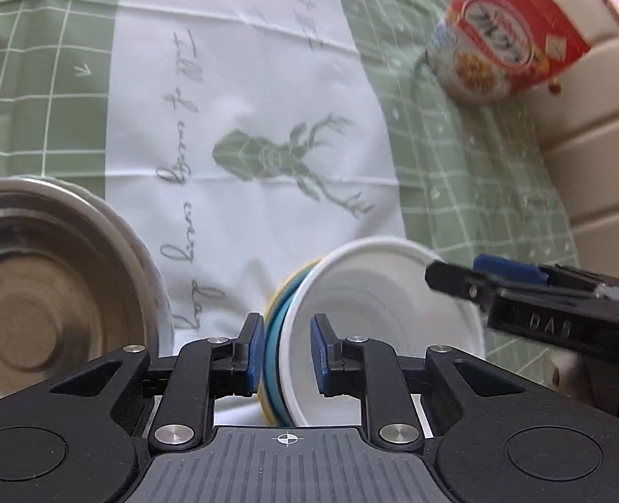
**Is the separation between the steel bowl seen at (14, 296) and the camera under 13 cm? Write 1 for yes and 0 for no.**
0

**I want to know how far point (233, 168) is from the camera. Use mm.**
313

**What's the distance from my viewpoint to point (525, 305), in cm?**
17.0

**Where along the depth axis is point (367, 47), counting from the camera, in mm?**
464

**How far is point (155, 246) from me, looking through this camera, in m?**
0.263

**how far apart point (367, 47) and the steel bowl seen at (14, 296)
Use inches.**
19.5

